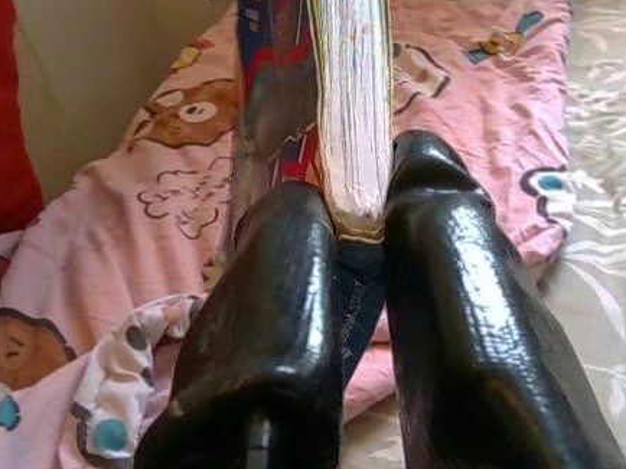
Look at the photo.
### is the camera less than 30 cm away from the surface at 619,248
no

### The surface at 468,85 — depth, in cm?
84.2 cm

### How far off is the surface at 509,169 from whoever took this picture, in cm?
67.2 cm

